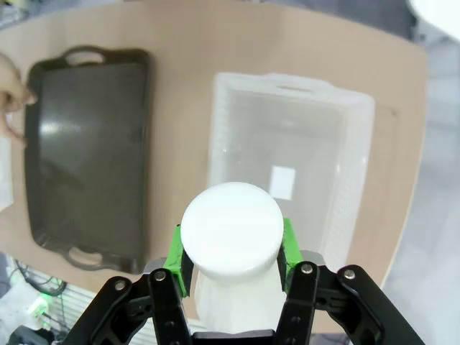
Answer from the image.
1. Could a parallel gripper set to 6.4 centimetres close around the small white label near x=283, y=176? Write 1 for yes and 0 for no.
1
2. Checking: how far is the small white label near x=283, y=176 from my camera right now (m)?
0.416 metres
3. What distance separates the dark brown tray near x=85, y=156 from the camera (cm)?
42.3 centimetres
